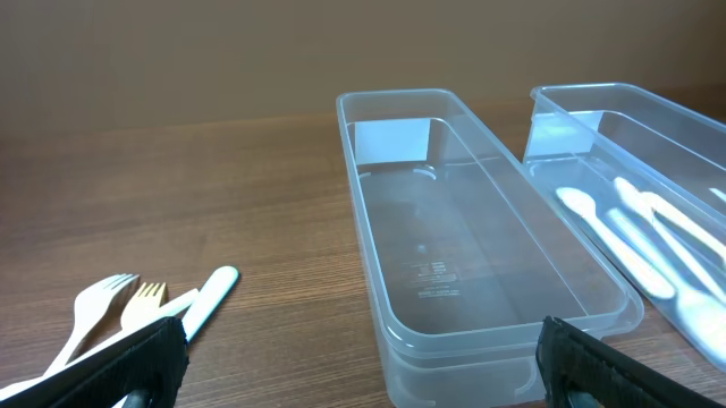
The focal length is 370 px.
* **point-to-point distance the spot at (x=230, y=74)–the white handle at pixel (x=207, y=302):** 15.0 in
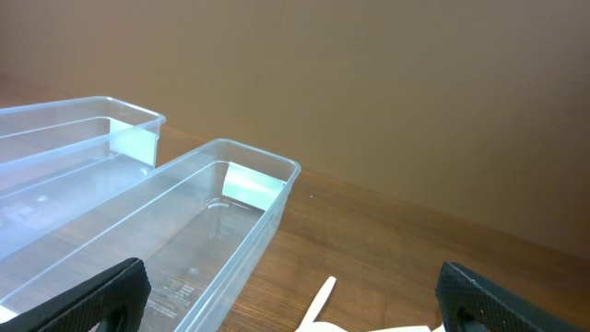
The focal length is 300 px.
* **point-to-point distance the white spoon handle at pixel (x=321, y=300)–the spot at (x=250, y=299):** 3.1 in
